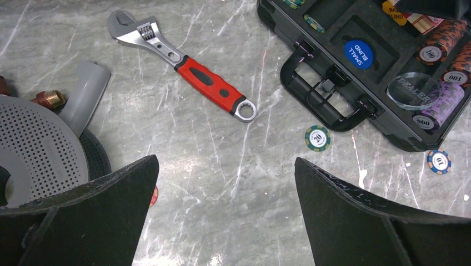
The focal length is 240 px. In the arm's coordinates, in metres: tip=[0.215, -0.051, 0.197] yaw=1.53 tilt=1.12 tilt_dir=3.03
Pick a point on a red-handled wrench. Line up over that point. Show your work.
Red-handled wrench: pixel (138, 34)
Going straight down, the gripper lands at: (210, 177)
Error right in the image ≈ -0.113 m
Error up in the image ≈ 0.200 m
Image right, in the arm's axes = (cos(yaw), sin(yaw)) = (cos(1.53), sin(1.53)) = (0.041, 0.999)
Image up, in the arm's axes = (-sin(yaw), cos(yaw)) = (-0.999, 0.041)
Move = error right × image right + error up × image up = -0.113 × (0.041, 0.999) + 0.200 × (-0.999, 0.041) = (-0.204, -0.105) m
New position = tip + move = (0.215, -0.051) + (-0.204, -0.105) = (0.011, -0.156) m
Length of the move = √((-0.204)² + (-0.105)²) = 0.229 m
Lined up before moving (within 0.02 m)? 0.229 ≥ 0.02, so no
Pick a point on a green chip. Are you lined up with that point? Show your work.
Green chip: pixel (316, 136)
Going straight down, the gripper lands at: (210, 177)
Error right in the image ≈ 0.155 m
Error up in the image ≈ 0.064 m
Image right, in the arm's axes = (cos(yaw), sin(yaw)) = (cos(1.53), sin(1.53)) = (0.041, 0.999)
Image up, in the arm's axes = (-sin(yaw), cos(yaw)) = (-0.999, 0.041)
Move = error right × image right + error up × image up = 0.155 × (0.041, 0.999) + 0.064 × (-0.999, 0.041) = (-0.058, 0.157) m
New position = tip + move = (0.215, -0.051) + (-0.058, 0.157) = (0.157, 0.106) m
Length of the move = √((-0.058)² + 0.157²) = 0.167 m
Lined up (within 0.02 m)? 0.167 ≥ 0.02, so no
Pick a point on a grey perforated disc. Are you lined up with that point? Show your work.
Grey perforated disc: pixel (43, 160)
Going straight down, the gripper lands at: (210, 177)
Error right in the image ≈ -0.179 m
Error up in the image ≈ 0.011 m
Image right, in the arm's axes = (cos(yaw), sin(yaw)) = (cos(1.53), sin(1.53)) = (0.041, 0.999)
Image up, in the arm's axes = (-sin(yaw), cos(yaw)) = (-0.999, 0.041)
Move = error right × image right + error up × image up = -0.179 × (0.041, 0.999) + 0.011 × (-0.999, 0.041) = (-0.018, -0.178) m
New position = tip + move = (0.215, -0.051) + (-0.018, -0.178) = (0.197, -0.229) m
Length of the move = √((-0.018)² + (-0.178)²) = 0.179 m
Lined up (within 0.02 m)? 0.179 ≥ 0.02, so no
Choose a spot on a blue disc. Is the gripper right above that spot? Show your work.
Blue disc: pixel (359, 52)
Going straight down, the gripper lands at: (210, 177)
Error right in the image ≈ 0.212 m
Error up in the image ≈ 0.186 m
Image right, in the arm's axes = (cos(yaw), sin(yaw)) = (cos(1.53), sin(1.53)) = (0.041, 0.999)
Image up, in the arm's axes = (-sin(yaw), cos(yaw)) = (-0.999, 0.041)
Move = error right × image right + error up × image up = 0.212 × (0.041, 0.999) + 0.186 × (-0.999, 0.041) = (-0.177, 0.219) m
New position = tip + move = (0.215, -0.051) + (-0.177, 0.219) = (0.038, 0.168) m
Length of the move = √((-0.177)² + 0.219²) = 0.282 m
Lined up (within 0.02 m)? 0.282 ≥ 0.02, so no
